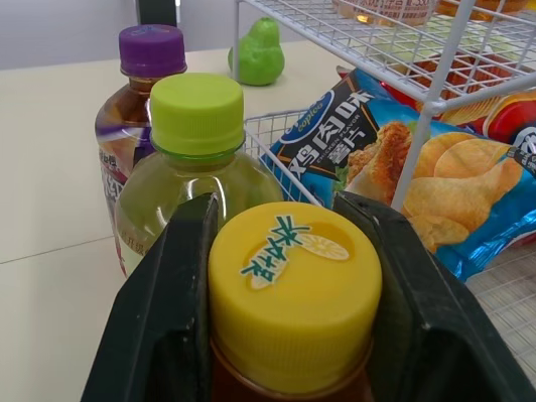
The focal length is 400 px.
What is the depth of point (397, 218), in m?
0.080
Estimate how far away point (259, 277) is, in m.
0.068
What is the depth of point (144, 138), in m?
0.179
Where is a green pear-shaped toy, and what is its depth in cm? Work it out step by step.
Pixel: (256, 53)
Opposite edges: (261, 85), (262, 18)
Span in the image = √((262 - 261)² + (85 - 18)²) = 67 px
True span ≈ 8.3 cm
Depth = focal length × true span / span in the image = 400 × 8.3 / 67 = 49.6 cm
